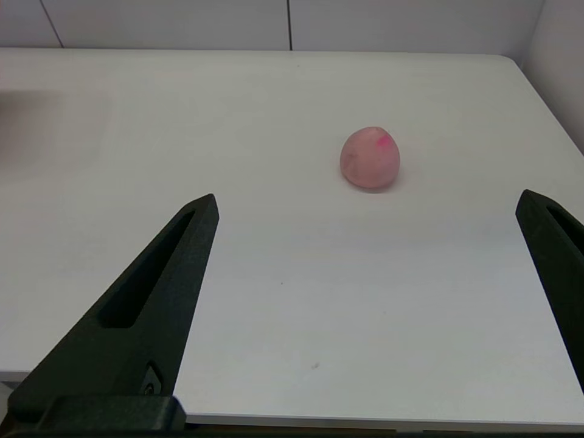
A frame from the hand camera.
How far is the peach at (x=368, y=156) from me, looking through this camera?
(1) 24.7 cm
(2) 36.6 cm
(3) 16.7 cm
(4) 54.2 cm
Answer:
(2) 36.6 cm
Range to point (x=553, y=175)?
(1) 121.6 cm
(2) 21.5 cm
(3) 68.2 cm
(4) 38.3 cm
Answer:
(4) 38.3 cm
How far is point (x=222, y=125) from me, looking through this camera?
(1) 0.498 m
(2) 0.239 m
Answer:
(1) 0.498 m
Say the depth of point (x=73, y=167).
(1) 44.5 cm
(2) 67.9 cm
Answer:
(1) 44.5 cm
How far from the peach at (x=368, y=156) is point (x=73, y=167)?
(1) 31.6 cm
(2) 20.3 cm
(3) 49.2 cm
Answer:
(1) 31.6 cm
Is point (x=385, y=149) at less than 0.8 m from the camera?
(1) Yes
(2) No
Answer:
(1) Yes
